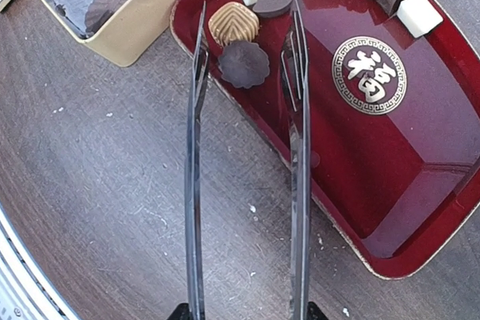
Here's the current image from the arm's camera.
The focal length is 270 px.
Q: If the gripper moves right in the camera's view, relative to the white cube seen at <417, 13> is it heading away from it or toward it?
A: Toward it
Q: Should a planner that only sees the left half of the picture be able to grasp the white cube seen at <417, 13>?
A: No
